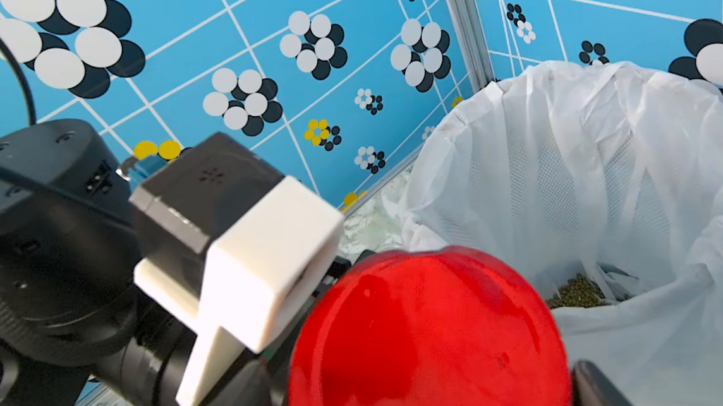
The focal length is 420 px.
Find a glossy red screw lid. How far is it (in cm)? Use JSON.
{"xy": [428, 388], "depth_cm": 8.3}
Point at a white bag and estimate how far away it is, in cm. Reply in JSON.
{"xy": [593, 170], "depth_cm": 42.1}
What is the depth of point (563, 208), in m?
0.465
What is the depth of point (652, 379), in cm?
23.8
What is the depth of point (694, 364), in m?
0.228
